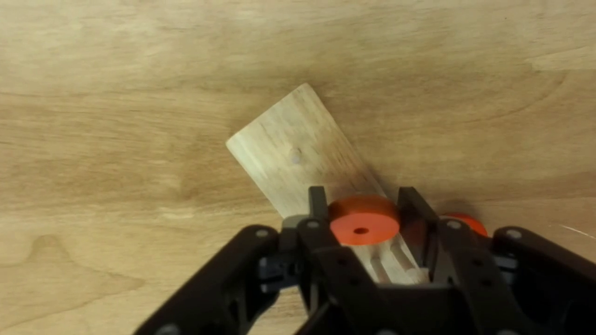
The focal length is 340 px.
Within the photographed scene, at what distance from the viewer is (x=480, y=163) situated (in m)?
0.203

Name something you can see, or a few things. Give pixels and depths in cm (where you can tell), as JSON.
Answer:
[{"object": "orange ring", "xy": [344, 229]}, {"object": "pale wooden stand", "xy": [280, 140], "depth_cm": 18.1}]

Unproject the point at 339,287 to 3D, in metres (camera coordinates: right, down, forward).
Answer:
(0.010, 0.030, 0.086)

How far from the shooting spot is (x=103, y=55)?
0.175 meters

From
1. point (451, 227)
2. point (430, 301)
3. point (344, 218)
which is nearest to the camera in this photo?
point (430, 301)

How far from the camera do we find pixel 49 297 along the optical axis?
206 millimetres

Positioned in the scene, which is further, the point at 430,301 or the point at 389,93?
the point at 389,93

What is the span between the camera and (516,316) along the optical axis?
7.4cm

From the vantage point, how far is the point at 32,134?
0.598 feet

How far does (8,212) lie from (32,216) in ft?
0.043

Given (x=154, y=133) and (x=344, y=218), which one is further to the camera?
(x=154, y=133)

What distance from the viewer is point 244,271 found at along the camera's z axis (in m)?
0.099

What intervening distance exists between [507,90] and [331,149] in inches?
4.15

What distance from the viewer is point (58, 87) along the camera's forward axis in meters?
0.177

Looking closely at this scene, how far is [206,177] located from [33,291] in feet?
0.417

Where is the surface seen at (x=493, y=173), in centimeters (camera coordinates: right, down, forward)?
(11.6, 0.2, 20.5)

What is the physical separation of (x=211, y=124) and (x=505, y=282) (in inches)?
5.96

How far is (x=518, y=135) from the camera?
0.200 metres
